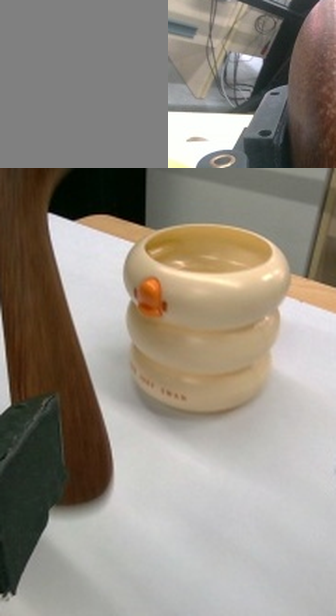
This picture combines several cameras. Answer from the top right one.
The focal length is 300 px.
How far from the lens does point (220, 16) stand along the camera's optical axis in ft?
5.102

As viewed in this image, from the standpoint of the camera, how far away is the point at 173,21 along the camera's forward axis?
1508 millimetres

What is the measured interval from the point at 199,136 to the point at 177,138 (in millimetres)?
35

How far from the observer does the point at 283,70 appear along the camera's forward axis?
4.835ft

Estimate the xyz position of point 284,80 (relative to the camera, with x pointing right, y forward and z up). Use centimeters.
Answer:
(16.1, 146.8, 1.7)

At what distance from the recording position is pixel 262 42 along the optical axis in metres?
1.751

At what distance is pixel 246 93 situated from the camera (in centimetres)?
199.2

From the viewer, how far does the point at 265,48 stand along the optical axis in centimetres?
177.7

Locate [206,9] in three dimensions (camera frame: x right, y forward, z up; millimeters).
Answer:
(-200, 1513, 349)

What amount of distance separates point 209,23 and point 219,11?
7.3 centimetres

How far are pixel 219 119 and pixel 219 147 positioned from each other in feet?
0.335

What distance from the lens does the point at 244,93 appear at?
1981 millimetres

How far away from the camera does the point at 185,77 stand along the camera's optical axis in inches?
74.81

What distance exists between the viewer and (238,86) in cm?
197.4

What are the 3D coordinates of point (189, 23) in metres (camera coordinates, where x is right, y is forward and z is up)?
(-0.278, 1.535, 0.284)
